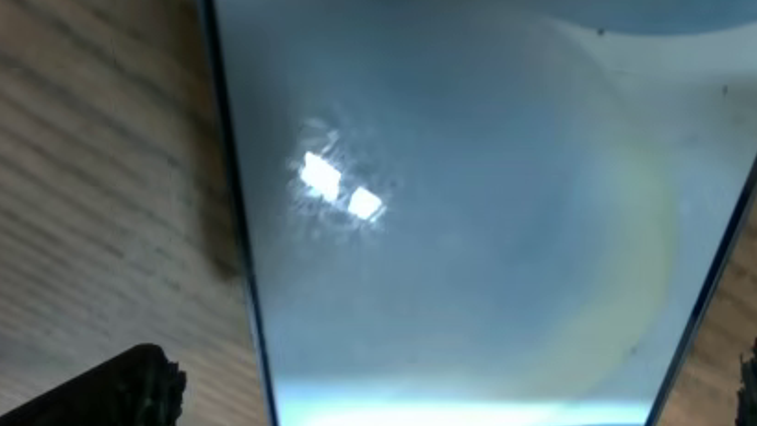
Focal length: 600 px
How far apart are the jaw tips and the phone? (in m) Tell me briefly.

Something like 0.058 meters.

